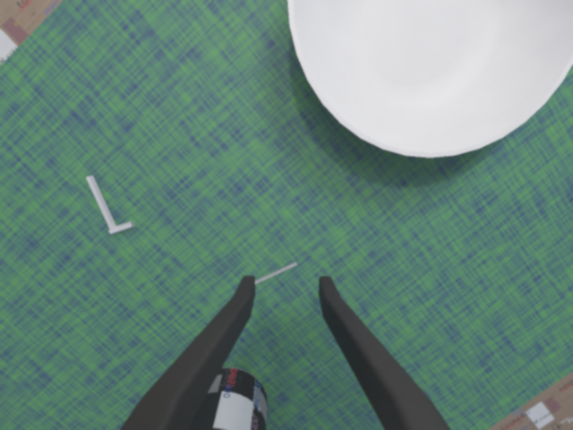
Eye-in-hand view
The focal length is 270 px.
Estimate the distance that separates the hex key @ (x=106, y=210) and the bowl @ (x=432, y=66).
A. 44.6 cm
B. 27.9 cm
B
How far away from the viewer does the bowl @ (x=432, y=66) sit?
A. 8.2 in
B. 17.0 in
A
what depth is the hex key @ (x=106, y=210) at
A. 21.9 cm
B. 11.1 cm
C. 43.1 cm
A
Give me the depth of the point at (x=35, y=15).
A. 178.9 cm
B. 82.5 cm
B
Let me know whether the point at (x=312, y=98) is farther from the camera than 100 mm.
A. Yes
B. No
A
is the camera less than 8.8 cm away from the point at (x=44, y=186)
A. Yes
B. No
B
